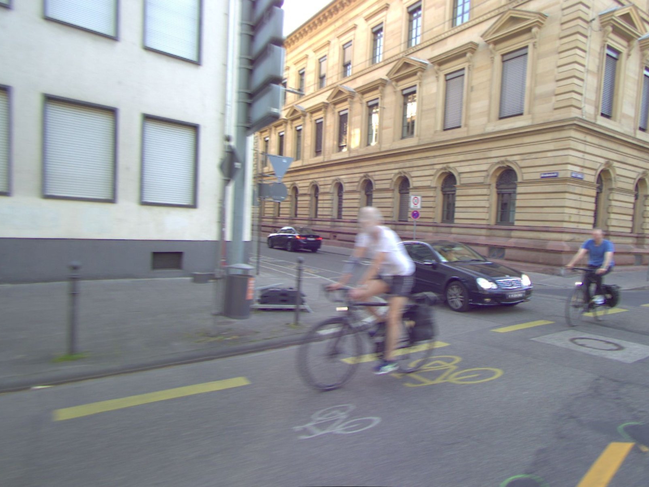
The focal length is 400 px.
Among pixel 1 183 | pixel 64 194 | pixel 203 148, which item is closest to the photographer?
pixel 1 183

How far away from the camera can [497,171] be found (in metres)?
17.9

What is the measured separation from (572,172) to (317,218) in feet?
59.7

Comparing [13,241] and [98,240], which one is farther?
[98,240]

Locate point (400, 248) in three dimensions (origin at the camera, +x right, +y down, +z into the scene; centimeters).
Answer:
(85, 5, 439)

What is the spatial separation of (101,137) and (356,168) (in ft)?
60.4

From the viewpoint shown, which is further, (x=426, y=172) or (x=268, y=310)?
(x=426, y=172)

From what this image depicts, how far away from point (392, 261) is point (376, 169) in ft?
68.3

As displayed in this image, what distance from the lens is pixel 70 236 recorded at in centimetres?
897

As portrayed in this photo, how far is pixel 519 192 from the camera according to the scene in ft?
54.0

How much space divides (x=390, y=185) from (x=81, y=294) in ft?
60.0

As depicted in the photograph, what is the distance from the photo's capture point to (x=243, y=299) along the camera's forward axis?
573 centimetres

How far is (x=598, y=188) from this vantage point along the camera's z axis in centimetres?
1696

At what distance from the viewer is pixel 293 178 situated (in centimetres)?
3344

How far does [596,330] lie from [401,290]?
4142 millimetres

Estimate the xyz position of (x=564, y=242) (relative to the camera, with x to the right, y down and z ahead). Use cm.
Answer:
(939, -5, 1509)

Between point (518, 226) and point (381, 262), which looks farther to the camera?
point (518, 226)

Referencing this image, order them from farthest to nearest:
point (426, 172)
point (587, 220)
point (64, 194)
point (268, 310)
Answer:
1. point (426, 172)
2. point (587, 220)
3. point (64, 194)
4. point (268, 310)

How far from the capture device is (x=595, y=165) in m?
16.1

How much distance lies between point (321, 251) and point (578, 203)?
13.6 meters

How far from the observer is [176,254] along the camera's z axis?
1051 centimetres

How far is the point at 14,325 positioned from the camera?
5947mm

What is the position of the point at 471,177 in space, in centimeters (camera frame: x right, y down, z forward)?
(697, -298, 1847)
